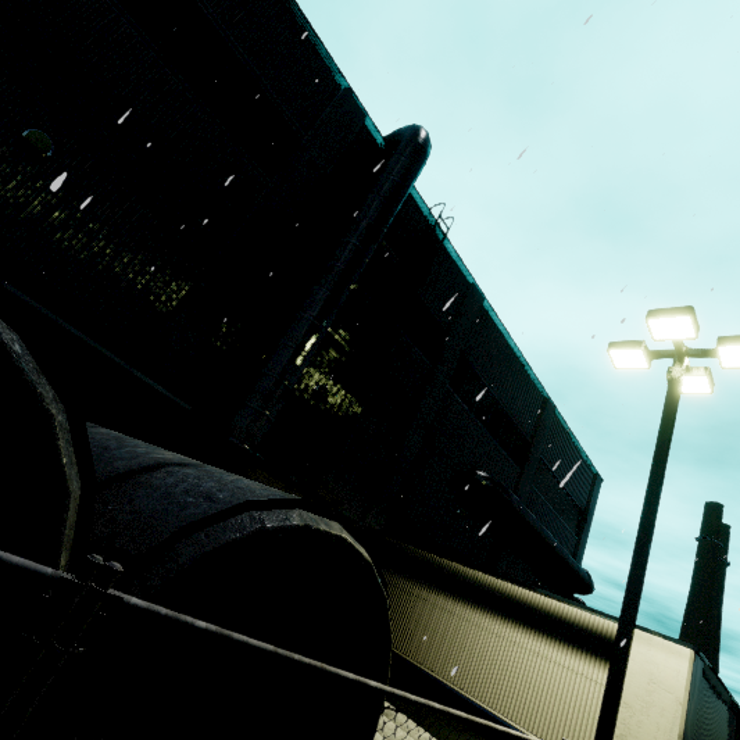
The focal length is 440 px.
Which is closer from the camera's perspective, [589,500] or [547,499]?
[547,499]

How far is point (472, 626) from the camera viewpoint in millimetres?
9941

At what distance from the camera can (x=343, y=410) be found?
13005 mm

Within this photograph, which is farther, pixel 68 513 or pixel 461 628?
pixel 461 628

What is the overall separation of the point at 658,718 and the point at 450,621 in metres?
4.14

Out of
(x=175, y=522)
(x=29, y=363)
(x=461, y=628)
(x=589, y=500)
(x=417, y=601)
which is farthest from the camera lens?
(x=589, y=500)

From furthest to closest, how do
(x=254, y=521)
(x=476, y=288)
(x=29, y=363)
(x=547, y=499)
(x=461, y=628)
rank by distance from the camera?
(x=547, y=499)
(x=476, y=288)
(x=461, y=628)
(x=254, y=521)
(x=29, y=363)

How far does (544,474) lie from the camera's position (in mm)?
22419

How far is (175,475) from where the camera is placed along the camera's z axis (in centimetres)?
270

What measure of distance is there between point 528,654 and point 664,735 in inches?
94.5

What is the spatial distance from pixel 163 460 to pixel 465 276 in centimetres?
1565

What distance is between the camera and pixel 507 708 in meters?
8.64

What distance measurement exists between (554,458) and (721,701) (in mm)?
12772

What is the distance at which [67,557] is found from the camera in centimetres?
159

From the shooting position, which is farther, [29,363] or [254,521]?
[254,521]

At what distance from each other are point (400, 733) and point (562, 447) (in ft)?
63.6

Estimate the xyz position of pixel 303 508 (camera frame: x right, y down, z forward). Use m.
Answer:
(-0.37, 0.77, 2.40)

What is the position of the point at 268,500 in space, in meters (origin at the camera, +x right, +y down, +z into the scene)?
(-0.52, 0.68, 2.25)

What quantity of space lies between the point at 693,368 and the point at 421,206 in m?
9.54

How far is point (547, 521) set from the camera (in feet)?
73.4

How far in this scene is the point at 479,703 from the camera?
29.4 feet

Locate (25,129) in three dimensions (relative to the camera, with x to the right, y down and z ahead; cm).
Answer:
(-616, -428, 779)

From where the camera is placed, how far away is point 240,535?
202 cm
